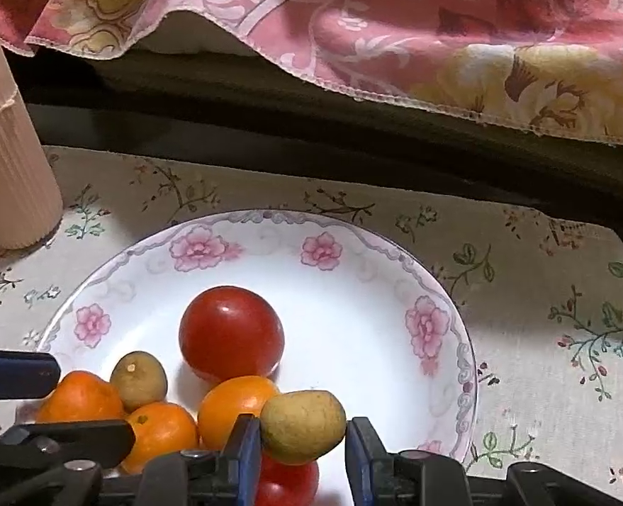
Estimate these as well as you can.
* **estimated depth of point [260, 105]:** 0.290 m.
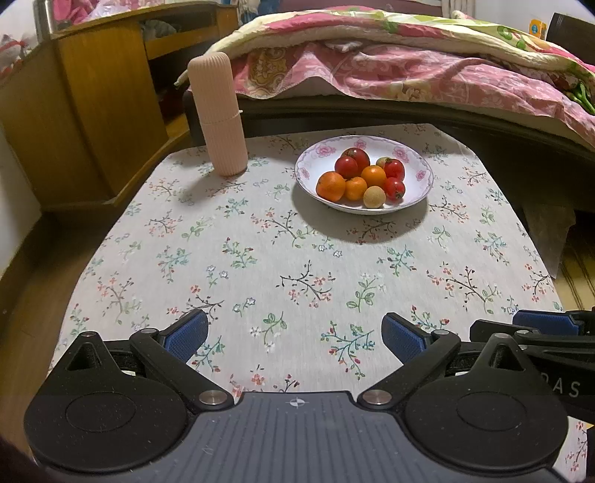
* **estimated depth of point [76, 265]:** 0.654 m.
